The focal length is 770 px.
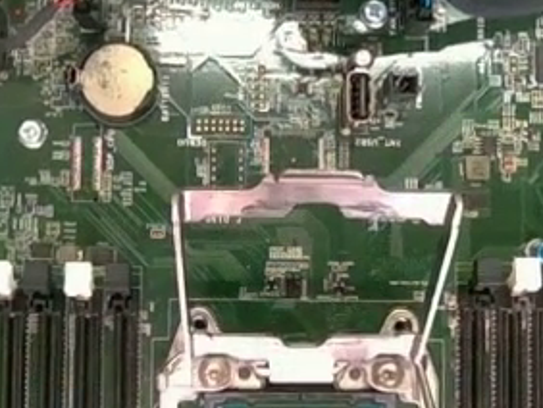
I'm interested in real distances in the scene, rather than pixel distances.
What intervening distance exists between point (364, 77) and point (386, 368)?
0.08 m

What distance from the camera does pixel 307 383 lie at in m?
0.20

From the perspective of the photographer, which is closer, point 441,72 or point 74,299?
point 74,299

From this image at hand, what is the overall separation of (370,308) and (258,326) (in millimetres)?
31

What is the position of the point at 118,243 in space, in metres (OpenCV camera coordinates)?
(-0.042, 0.011, 0.209)

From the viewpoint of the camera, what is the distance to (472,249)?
0.21 metres

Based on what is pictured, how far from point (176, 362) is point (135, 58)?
0.08 metres

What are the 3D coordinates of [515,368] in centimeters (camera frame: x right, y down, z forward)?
(6.6, 4.5, 20.6)

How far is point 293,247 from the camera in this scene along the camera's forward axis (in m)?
0.21

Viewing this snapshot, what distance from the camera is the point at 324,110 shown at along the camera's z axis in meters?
0.21

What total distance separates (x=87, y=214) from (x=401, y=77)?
0.305 ft

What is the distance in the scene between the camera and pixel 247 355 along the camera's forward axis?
0.20 metres

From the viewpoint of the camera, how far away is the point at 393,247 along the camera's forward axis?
0.694 ft

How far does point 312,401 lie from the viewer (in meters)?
0.20

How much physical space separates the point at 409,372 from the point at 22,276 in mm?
104

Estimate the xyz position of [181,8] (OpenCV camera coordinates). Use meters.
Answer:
(-0.025, -0.054, 0.217)

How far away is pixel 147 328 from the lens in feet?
0.68

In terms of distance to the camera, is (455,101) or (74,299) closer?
(74,299)

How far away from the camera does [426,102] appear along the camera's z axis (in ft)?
0.71
